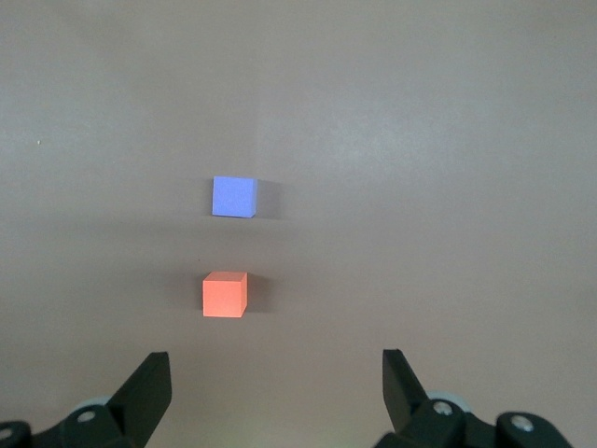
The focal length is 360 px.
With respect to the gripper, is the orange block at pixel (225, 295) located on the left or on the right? To reach the orange block at pixel (225, 295), the hand has to go left.
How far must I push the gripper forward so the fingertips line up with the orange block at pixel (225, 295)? For the fingertips to be even with the orange block at pixel (225, 295), the arm must advance 16.1 inches.
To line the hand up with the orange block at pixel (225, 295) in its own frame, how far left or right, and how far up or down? The alignment correction needed for the orange block at pixel (225, 295) in the gripper's frame is 4.2 inches to the left and 3.9 inches down.
